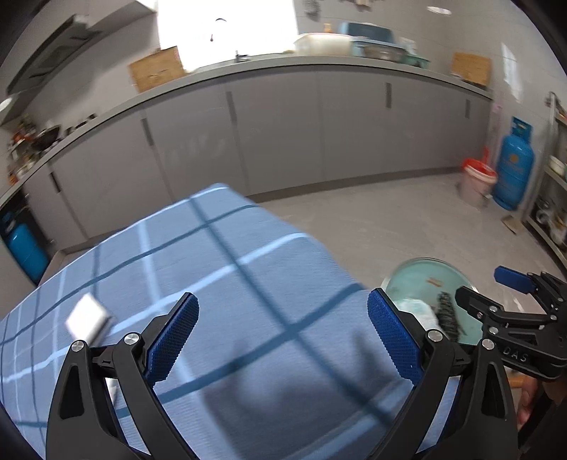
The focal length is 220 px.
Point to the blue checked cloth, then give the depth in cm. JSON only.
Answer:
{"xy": [220, 283], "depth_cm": 22.8}

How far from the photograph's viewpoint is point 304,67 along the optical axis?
0.78m

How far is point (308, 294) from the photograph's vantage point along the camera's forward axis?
0.673 feet

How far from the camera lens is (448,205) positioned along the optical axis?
1.03 meters

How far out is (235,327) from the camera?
188mm

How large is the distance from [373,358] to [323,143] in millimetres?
1078

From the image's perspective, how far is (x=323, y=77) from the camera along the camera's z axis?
32.54 inches

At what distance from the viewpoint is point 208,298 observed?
0.21 m

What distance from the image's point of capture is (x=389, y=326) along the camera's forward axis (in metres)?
0.08

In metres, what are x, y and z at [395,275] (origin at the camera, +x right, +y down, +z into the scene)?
(0.183, 0.069, 0.311)

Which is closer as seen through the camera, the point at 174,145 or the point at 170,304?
the point at 170,304

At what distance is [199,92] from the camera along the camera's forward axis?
2.570 ft

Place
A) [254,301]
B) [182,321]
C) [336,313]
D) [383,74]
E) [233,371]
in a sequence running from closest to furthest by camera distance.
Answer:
[182,321], [233,371], [336,313], [254,301], [383,74]

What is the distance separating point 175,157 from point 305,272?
1.00 metres

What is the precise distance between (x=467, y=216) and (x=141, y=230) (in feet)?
4.89

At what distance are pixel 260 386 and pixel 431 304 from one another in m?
0.37

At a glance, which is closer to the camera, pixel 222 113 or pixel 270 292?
pixel 270 292

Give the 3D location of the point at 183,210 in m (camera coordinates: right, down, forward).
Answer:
(-0.168, -0.038, 0.354)
